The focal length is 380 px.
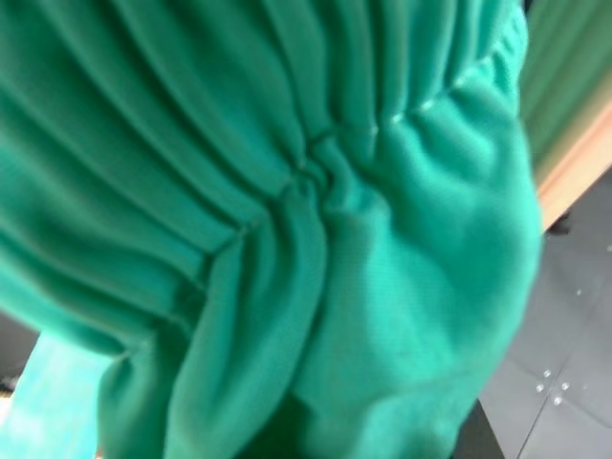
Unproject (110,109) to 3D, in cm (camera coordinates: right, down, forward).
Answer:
(-4.7, -2.9, 9.1)

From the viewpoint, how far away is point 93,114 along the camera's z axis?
0.091 m

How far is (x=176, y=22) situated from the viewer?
0.082 m

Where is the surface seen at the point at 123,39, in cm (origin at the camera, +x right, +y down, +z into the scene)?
(-4.0, -4.3, 8.4)

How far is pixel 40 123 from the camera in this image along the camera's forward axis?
90mm

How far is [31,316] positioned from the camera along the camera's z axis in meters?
0.084

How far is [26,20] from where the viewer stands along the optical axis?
7.4 cm

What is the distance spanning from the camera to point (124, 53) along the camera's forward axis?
8.6 cm

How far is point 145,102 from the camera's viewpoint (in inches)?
3.55

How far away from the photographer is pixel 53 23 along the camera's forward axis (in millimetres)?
80

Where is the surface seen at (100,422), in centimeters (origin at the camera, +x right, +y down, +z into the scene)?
(-5.1, 4.9, 9.5)

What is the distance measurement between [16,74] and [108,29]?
24 mm

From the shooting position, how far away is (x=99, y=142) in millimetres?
93
